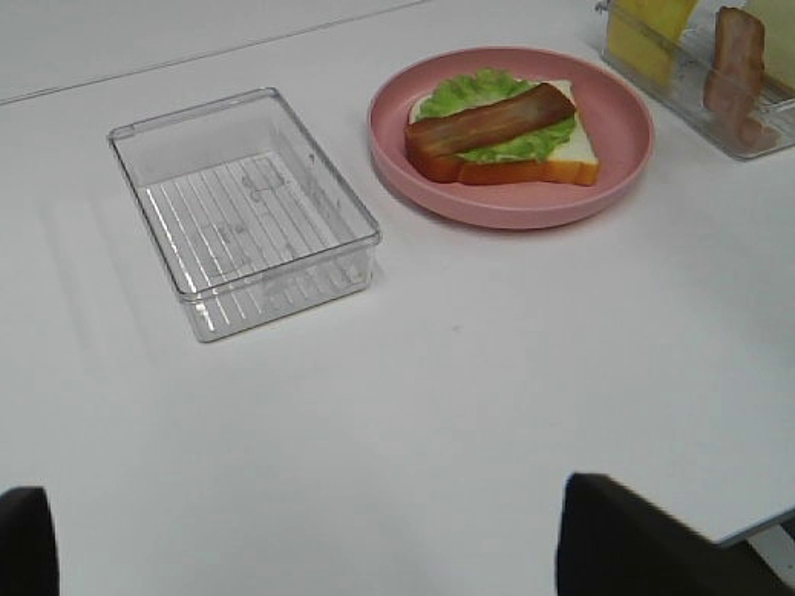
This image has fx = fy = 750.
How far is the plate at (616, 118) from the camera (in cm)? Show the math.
Real size ≈ 20.4 cm
Edge pixels: (369, 138), (653, 138)
Size in the image = 653 − 369 = 284 px
Depth = focal length × real size / size in the image = 750 × 20.4 / 284 = 53.9 cm
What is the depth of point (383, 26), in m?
0.734
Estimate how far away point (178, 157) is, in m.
0.582
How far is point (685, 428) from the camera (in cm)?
42.1
